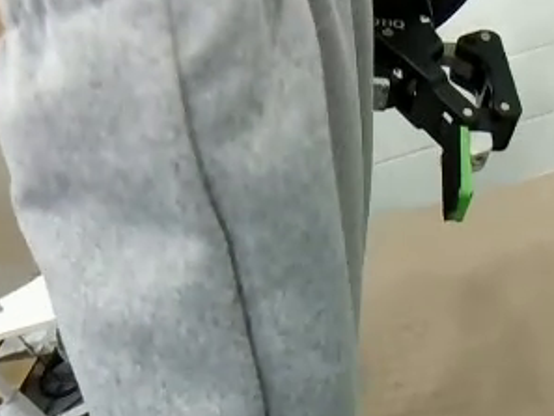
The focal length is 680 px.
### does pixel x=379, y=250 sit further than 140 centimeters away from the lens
no

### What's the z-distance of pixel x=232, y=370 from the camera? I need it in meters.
0.092 meters

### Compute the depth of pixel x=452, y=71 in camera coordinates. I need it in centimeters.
30.9 centimeters

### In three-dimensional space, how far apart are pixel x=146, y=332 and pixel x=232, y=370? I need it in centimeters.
1.3 centimeters

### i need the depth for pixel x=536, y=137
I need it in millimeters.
1782 millimeters

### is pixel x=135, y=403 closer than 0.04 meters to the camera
no

